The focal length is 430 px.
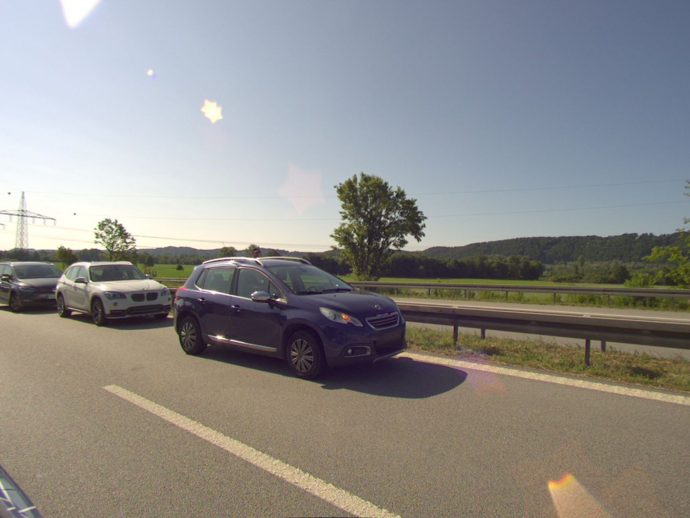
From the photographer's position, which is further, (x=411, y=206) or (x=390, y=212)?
(x=390, y=212)

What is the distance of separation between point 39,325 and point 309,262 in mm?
7988

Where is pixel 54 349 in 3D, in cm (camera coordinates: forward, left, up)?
(751, 515, -156)

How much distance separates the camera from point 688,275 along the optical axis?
20.0 meters

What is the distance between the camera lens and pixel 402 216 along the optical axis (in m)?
30.4

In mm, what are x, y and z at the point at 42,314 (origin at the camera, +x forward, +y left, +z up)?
(13036, 9330, -1674)

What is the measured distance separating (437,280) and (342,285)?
19.5 m

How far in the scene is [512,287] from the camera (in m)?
19.6

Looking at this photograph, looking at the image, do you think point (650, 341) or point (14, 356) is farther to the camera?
point (14, 356)

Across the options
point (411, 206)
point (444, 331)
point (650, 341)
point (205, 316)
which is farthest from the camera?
point (411, 206)

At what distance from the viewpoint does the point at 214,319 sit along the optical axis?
6.43 metres

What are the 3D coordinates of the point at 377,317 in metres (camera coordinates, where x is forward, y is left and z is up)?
(5.51, -0.42, -0.73)

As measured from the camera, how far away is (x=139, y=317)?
34.2ft

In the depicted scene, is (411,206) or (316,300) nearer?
(316,300)

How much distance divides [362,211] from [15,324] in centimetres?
2586

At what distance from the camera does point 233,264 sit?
6704 millimetres

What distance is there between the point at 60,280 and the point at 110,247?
56783 mm

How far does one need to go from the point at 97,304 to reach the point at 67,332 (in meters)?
0.99

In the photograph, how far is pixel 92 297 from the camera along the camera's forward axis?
34.5ft

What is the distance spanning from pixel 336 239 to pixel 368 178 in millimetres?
5218

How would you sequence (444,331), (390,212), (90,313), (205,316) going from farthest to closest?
(390,212)
(90,313)
(444,331)
(205,316)

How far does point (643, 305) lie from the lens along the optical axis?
61.3 ft

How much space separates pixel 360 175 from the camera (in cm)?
3142
